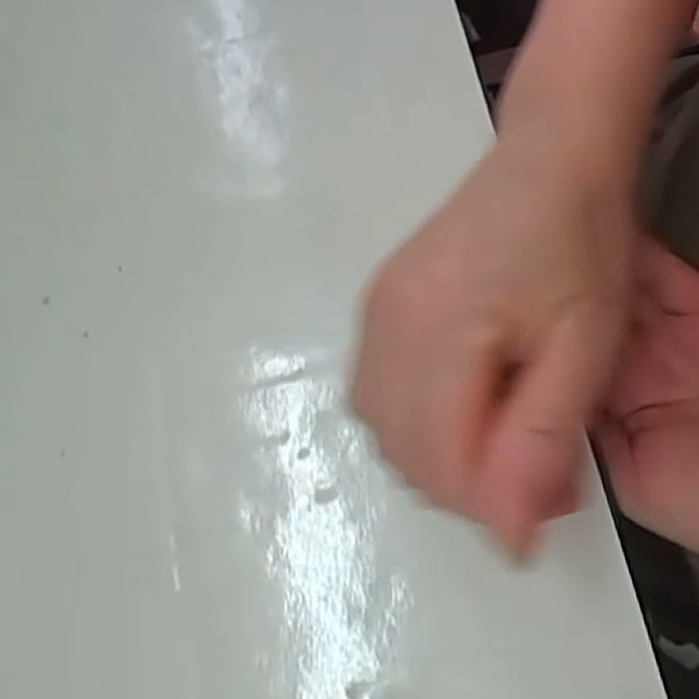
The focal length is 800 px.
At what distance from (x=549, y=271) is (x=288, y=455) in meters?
0.113

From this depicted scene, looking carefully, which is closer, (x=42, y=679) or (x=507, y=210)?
(x=507, y=210)

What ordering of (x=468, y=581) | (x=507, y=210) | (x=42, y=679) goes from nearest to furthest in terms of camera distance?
1. (x=507, y=210)
2. (x=468, y=581)
3. (x=42, y=679)

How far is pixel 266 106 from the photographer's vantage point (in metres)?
0.311

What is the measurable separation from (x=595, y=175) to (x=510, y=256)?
0.035 meters

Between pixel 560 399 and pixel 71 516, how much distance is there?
0.189m

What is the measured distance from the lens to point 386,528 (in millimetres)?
258

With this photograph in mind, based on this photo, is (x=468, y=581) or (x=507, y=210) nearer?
(x=507, y=210)

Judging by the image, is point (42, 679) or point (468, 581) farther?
point (42, 679)

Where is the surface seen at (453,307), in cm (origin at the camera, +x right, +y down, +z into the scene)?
(2.7, -1.1, 19.8)

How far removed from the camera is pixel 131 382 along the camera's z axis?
319mm

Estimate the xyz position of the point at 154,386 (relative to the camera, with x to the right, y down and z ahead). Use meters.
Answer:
(-0.072, 0.012, 0.321)

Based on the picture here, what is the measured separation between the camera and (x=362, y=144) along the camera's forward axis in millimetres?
306

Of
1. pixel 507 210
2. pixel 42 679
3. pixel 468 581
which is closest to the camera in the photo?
pixel 507 210

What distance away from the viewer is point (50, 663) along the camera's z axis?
287 mm

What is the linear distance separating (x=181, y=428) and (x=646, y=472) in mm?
171

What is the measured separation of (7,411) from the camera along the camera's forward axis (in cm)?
30.4

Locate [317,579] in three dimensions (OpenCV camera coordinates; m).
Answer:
(-0.008, 0.069, 0.258)

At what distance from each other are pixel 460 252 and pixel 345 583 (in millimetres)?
111

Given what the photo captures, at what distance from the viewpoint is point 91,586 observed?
0.298 m

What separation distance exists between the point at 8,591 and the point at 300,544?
0.104m

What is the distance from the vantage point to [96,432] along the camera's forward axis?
1.027ft

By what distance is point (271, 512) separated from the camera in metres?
0.265
